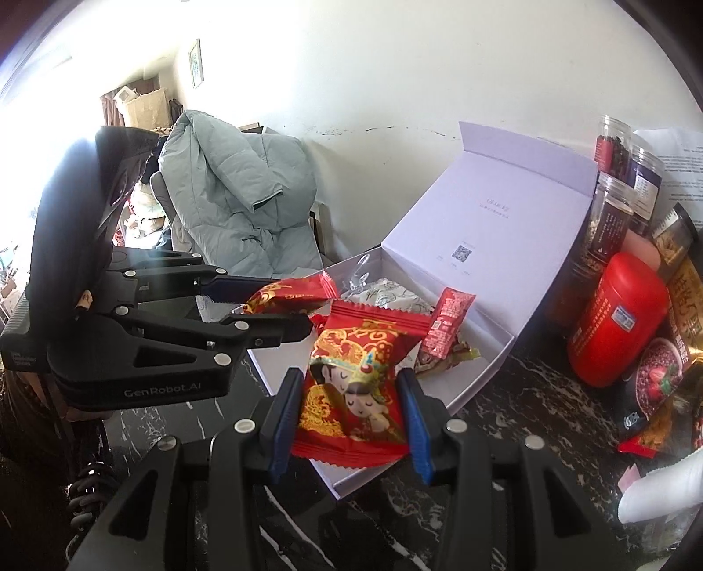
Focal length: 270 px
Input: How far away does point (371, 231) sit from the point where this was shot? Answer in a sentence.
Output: The photo places point (371, 231) at a depth of 78.7 centimeters.
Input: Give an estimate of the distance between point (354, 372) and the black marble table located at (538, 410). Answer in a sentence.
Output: A string stretched from point (354, 372) to the black marble table located at (538, 410) would measure 25.8 centimeters.
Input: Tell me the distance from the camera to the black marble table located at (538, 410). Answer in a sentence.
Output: From the lens, the black marble table located at (538, 410) is about 22.9 centimeters away.
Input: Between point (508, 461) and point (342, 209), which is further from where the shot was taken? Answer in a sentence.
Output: Of point (342, 209) and point (508, 461), the one with the larger depth is point (342, 209).
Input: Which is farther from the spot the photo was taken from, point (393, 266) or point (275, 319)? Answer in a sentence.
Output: Comparing point (275, 319) and point (393, 266), the more distant object is point (393, 266).
